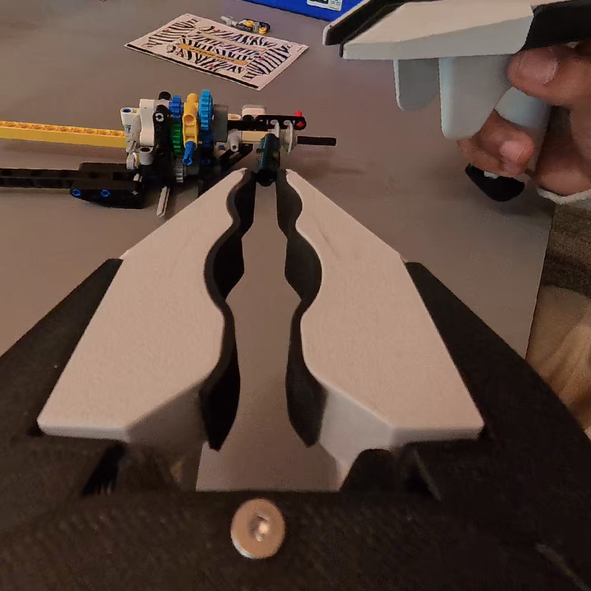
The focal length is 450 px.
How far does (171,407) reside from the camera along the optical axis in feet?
0.228

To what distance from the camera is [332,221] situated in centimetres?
10.7

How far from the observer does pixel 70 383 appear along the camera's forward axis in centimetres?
7.1

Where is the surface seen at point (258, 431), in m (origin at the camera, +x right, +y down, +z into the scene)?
(-0.016, 0.050, 0.189)

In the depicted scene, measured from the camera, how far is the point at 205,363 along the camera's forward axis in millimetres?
76

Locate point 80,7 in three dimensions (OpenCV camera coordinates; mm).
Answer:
(-234, -314, 426)

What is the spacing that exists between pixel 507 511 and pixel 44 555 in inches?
2.11

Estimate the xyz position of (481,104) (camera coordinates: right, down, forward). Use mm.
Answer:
(78, -83, 186)

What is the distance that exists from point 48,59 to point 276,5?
265 millimetres

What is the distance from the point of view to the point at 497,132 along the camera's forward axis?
223mm

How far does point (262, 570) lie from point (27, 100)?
370 mm

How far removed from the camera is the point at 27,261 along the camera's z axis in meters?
0.223

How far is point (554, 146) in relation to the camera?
9.75 inches

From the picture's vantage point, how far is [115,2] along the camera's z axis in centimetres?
44.6

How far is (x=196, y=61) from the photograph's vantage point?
377 mm
